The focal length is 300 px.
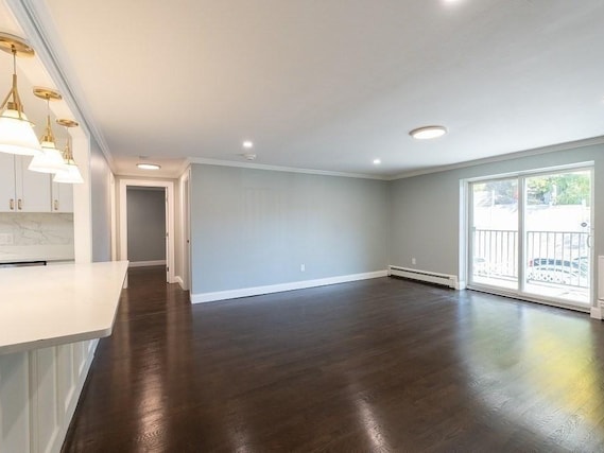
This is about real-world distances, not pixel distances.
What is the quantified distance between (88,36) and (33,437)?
206 cm

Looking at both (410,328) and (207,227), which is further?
(207,227)

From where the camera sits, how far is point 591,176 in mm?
4061

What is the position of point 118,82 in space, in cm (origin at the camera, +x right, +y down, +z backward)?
(-136, -107, -226)

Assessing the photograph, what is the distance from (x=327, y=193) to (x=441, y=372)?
4177mm

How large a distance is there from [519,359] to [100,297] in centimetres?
339

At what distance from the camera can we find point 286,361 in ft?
9.25

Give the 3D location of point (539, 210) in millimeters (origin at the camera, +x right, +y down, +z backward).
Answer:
(3714, -249, -4673)

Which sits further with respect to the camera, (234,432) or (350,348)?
(350,348)

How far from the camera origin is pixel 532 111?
2887 millimetres

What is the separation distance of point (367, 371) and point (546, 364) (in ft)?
5.31

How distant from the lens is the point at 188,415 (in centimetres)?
205

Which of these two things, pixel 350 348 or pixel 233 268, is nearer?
pixel 350 348

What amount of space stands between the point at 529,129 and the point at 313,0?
3270 mm

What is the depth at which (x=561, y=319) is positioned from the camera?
3844 mm

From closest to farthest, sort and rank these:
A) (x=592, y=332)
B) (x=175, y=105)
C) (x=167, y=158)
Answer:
(x=175, y=105) < (x=592, y=332) < (x=167, y=158)

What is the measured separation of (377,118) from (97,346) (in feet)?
12.4

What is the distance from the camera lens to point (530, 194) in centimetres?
478

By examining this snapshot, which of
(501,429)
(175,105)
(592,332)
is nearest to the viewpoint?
(501,429)

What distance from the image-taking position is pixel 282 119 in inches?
121

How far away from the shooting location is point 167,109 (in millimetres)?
2814

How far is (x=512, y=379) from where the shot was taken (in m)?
2.44

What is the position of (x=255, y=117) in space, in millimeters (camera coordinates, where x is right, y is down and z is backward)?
(-466, -1090, -3018)
